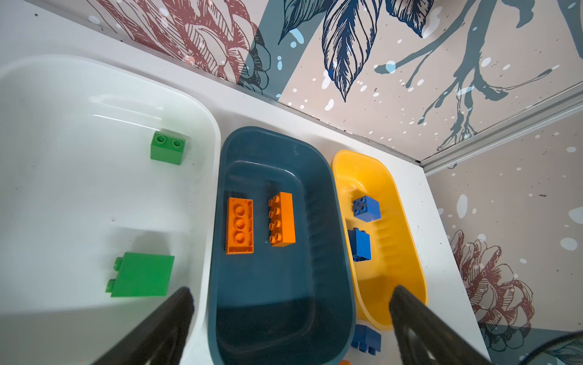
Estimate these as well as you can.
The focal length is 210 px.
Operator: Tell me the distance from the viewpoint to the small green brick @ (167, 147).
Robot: That's 0.225 meters.
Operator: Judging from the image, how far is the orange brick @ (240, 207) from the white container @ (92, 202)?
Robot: My estimate is 0.144 meters.
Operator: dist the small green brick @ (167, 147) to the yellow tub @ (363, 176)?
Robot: About 0.346 meters.
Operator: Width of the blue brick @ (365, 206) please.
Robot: Somewhere near 0.053 meters.
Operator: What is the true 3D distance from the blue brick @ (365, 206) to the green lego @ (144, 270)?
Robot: Looks like 0.331 meters.
